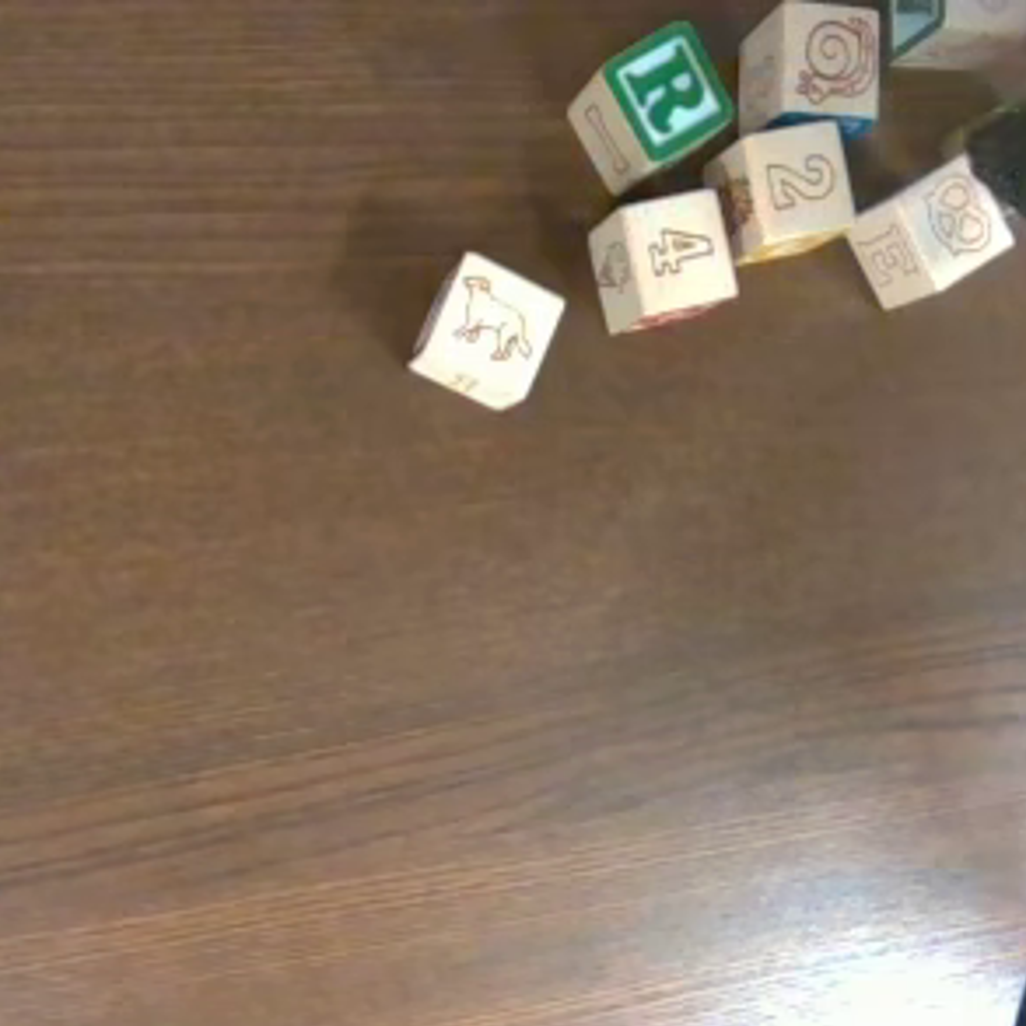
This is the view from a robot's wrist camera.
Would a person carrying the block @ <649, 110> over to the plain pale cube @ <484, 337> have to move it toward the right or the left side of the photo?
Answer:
left
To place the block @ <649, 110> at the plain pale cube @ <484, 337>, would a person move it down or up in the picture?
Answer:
down
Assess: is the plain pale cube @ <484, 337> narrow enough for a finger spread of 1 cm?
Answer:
nope
